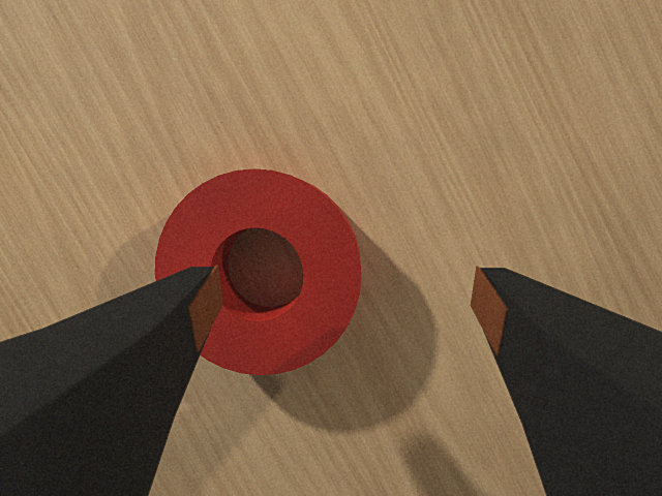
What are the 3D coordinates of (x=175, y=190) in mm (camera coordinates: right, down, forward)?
(-60, -22, 153)

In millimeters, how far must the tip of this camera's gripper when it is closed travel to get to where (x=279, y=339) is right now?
40

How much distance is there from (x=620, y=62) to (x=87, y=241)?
206 millimetres

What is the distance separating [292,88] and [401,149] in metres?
0.05

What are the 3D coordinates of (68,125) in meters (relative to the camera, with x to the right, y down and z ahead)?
(-0.100, -0.047, 0.153)

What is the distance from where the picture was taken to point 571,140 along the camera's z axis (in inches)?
5.58

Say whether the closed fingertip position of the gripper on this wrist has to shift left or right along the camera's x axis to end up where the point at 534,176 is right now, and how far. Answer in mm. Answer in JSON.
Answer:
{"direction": "right", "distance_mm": 69}

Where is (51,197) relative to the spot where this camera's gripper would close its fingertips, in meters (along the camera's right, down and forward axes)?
(-0.113, -0.030, 0.045)

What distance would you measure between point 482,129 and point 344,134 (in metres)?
0.05

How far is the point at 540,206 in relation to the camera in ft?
0.47

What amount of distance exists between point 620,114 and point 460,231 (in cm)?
6.7

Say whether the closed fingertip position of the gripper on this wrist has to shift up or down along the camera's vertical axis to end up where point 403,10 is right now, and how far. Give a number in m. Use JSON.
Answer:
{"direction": "up", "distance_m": 0.094}

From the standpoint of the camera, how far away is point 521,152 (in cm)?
14.3

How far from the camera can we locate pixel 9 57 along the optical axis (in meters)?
0.15

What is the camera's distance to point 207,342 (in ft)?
0.46

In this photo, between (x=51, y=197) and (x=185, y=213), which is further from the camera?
(x=51, y=197)

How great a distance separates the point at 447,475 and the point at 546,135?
0.443 feet

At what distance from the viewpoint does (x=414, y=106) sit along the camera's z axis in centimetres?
14.4

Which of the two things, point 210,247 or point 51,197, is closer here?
point 210,247

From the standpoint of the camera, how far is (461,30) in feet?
0.46

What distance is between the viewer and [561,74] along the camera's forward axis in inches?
5.49

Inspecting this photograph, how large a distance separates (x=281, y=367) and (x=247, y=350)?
13 mm

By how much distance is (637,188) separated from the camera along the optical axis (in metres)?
0.14

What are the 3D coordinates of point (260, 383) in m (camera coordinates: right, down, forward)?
(-0.028, 0.054, 0.159)
